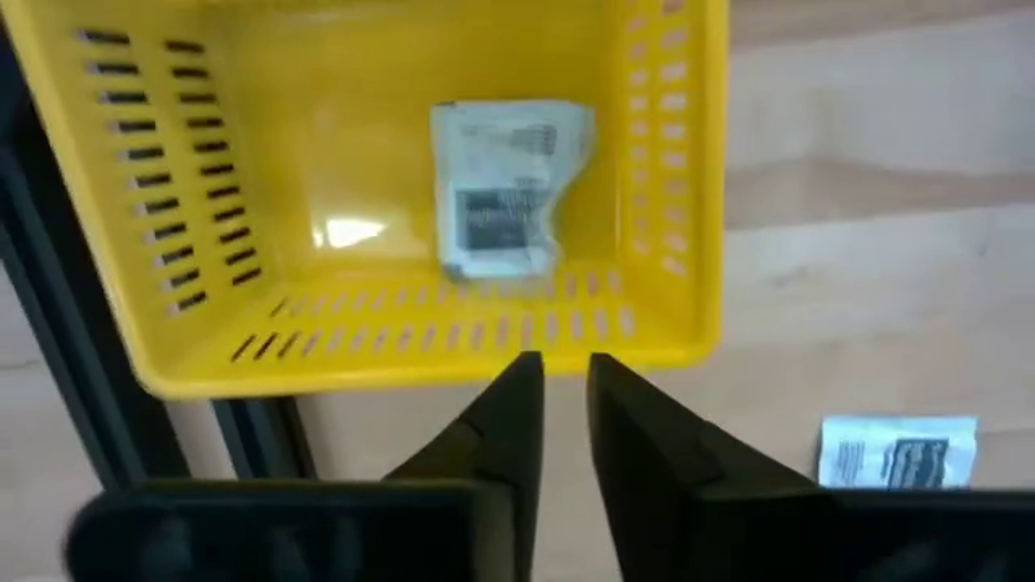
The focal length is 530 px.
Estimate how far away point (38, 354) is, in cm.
20.3
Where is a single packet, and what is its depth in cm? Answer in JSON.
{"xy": [901, 453], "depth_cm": 20.5}
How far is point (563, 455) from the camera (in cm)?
21.3
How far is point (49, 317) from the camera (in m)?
0.176
